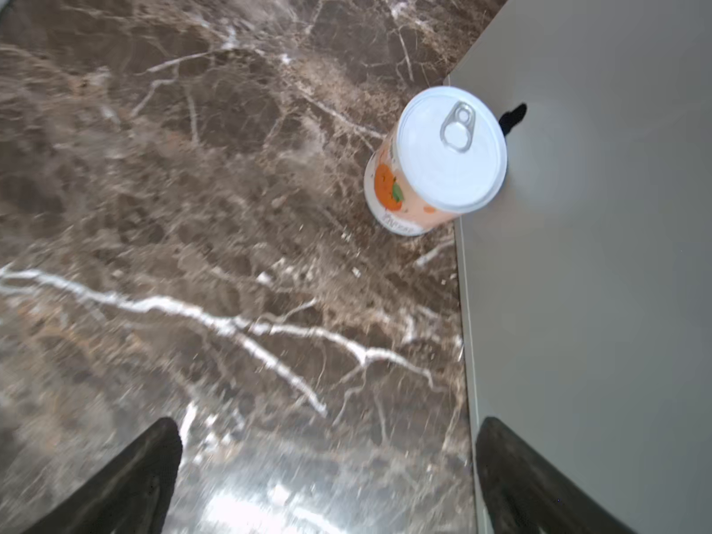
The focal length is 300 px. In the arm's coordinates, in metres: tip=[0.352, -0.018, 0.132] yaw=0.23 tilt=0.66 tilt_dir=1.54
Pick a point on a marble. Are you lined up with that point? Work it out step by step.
Marble: at (154, 262)
Going straight down, the gripper lands at: (290, 375)
Gap right in the picture ≈ -0.093 m
Gap up in the picture ≈ 0.073 m
Picture right, in the arm's axes = (cos(yaw), sin(yaw)) = (cos(0.23), sin(0.23)) = (0.974, 0.228)
Picture up, in the arm's axes = (-sin(yaw), cos(yaw)) = (-0.228, 0.974)
Move = gap right * picture right + gap up * picture up = -0.093 * (0.974, 0.228) + 0.073 * (-0.228, 0.974) = (-0.107, 0.050) m
Target = tip + move = (0.352, -0.018) + (-0.107, 0.050) = (0.245, 0.032) m
Length of the move = sqrt((-0.107)^2 + 0.050^2) = 0.118 m
Lined up (within 0.02 m)? 0.118 >= 0.02, so no
